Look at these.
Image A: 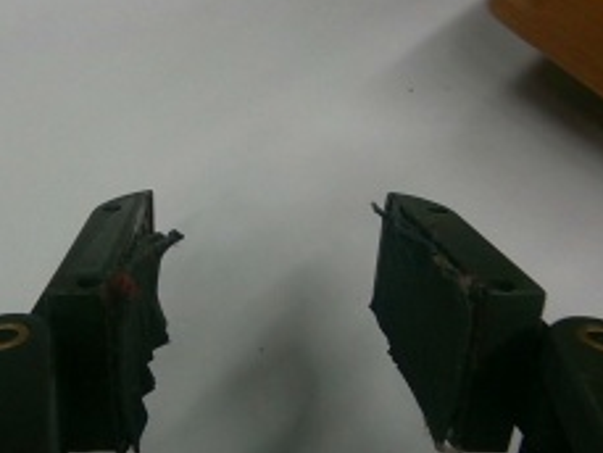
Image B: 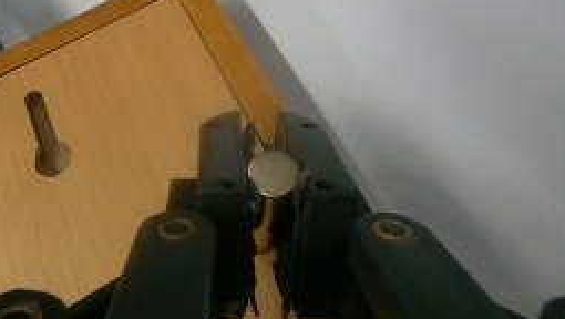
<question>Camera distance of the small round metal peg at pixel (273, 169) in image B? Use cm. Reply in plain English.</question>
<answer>The range from the camera to the small round metal peg at pixel (273, 169) in image B is 8.1 centimeters.</answer>
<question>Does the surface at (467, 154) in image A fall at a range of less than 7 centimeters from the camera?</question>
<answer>no</answer>
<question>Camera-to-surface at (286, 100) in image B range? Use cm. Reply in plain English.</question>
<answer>The distance between the camera and the surface at (286, 100) in image B comes out to 14.4 centimeters.</answer>
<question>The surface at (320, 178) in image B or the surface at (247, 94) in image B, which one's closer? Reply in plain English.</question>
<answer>Between the surface at (247, 94) in image B and the surface at (320, 178) in image B, the lens is nearest to the surface at (320, 178) in image B.</answer>
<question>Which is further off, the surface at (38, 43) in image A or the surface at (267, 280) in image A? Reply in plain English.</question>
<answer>Between the surface at (267, 280) in image A and the surface at (38, 43) in image A, the one that lies farther from the camera is the surface at (38, 43) in image A.</answer>
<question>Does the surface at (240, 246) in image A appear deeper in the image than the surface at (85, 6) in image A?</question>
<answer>no</answer>
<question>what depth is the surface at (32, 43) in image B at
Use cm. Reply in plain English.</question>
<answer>Looking through the camera, the surface at (32, 43) in image B is about 13.2 centimeters away.</answer>
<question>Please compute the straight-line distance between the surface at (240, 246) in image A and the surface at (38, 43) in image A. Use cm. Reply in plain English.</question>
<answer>distance from the surface at (240, 246) in image A to the surface at (38, 43) in image A is roughly 10.7 centimeters</answer>
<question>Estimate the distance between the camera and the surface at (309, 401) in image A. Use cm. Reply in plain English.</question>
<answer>The range from the camera to the surface at (309, 401) in image A is 12.4 centimeters.</answer>
